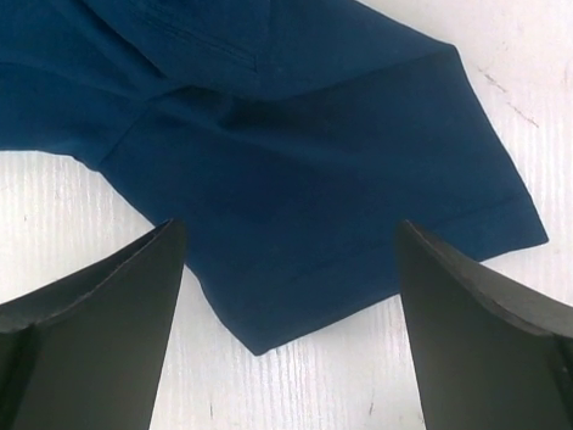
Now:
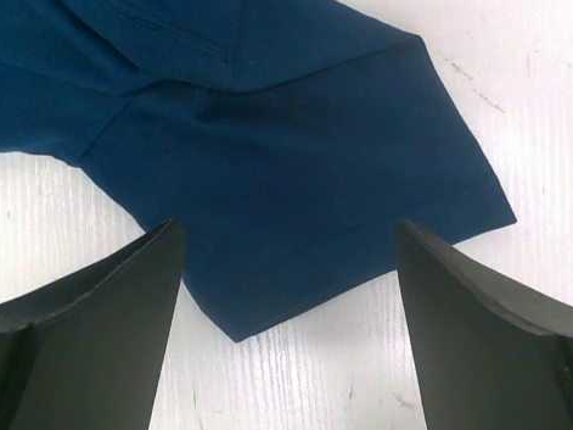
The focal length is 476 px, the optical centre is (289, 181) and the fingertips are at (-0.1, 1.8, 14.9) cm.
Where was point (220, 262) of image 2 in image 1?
[242, 274]
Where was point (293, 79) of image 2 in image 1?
[323, 88]
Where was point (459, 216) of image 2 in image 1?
[488, 234]
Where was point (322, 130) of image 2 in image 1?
[351, 142]
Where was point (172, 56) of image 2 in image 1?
[200, 64]
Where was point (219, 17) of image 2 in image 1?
[250, 24]
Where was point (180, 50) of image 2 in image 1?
[208, 57]
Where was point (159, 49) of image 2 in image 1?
[187, 56]
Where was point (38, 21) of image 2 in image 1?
[60, 21]
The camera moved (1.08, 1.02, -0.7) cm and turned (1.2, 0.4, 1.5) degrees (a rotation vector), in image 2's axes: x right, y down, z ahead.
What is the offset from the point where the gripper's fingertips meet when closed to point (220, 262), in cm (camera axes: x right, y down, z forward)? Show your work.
Same point in image 1: (242, 274)
Lens distortion: small
Without the rotation = (242, 274) rotated by (-1.2, -0.4, -1.5) degrees = (241, 286)
Parallax in y = 286 - 262 = 24 px
Pixels from centre = 286 - 181 = 105 px
Depth = (focal length * move down - pixels from centre * move ahead) / parallax = (476 * 1.02 - 105 * (-0.7)) / 24 = (485.52 - (-73.5)) / 24 = 559.02 / 24 = 23.3 cm
Right of the camera = (x - centre x) * depth / focal length = (220 - 289) * 23.3 / 476 = -3.4 cm
Down from the camera = (y - centre y) * depth / focal length = (262 - 181) * 23.3 / 476 = 4.0 cm
From the fingertips = (right, down, depth) - fingertips = (-3.4, 4.0, 23.3) - (-0.1, 1.8, 14.9) = (-3.3, 2.2, 8.4) cm
Between the fingers? no
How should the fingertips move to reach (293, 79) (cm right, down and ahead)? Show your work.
Same point in image 1: (323, 88)
Lens distortion: small
Without the rotation = (323, 88) rotated by (-1.2, -0.4, -1.5) degrees = (317, 98)
Parallax in x = 317 - 293 = 24 px
Pixels from centre = 317 - 289 = 28 px
Depth = (focal length * move right - pixels from centre * move ahead) / parallax = (476 * 1.08 - 28 * (-0.7)) / 24 = (514.08 - (-19.6)) / 24 = 533.68 / 24 = 22.2 cm
Right of the camera = (x - centre x) * depth / focal length = (293 - 289) * 22.2 / 476 = 0.2 cm
Down from the camera = (y - centre y) * depth / focal length = (79 - 181) * 22.2 / 476 = -4.8 cm
From the fingertips = (right, down, depth) - fingertips = (0.2, -4.8, 22.2) - (-0.1, 1.8, 14.9) = (0.3, -6.6, 7.3) cm
Between the fingers? no
